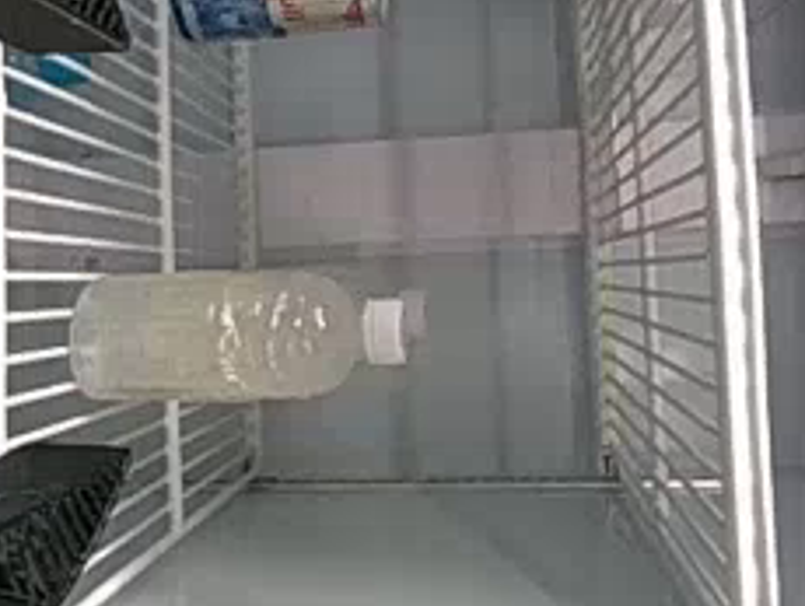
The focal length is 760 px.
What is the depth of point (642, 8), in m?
0.392
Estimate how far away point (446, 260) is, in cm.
62.2
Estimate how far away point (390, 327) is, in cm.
34.3
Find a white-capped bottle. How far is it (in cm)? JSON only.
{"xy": [211, 338], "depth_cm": 33.2}
